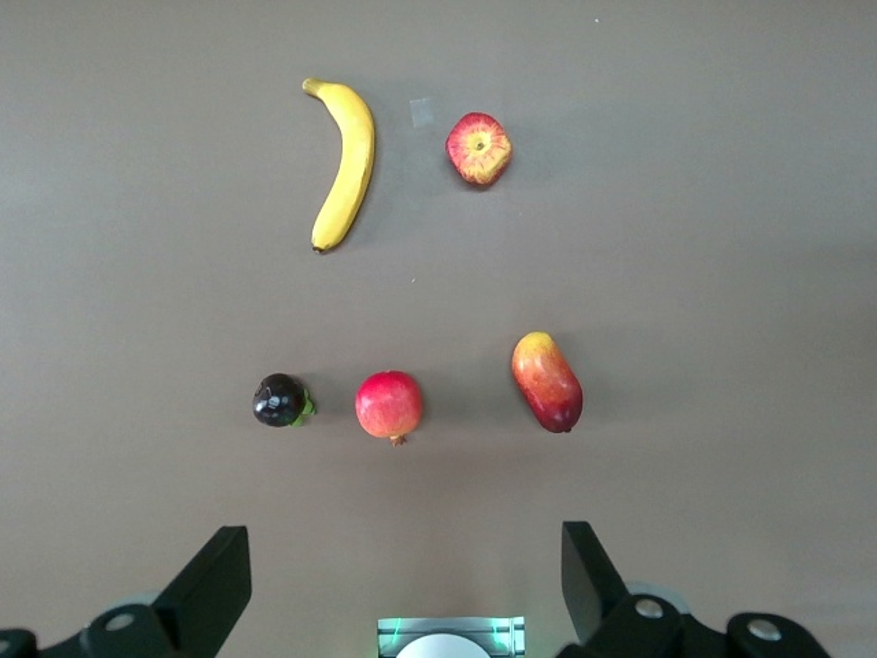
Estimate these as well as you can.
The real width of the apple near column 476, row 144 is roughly seven centimetres.
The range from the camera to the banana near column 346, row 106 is fifty-eight centimetres.
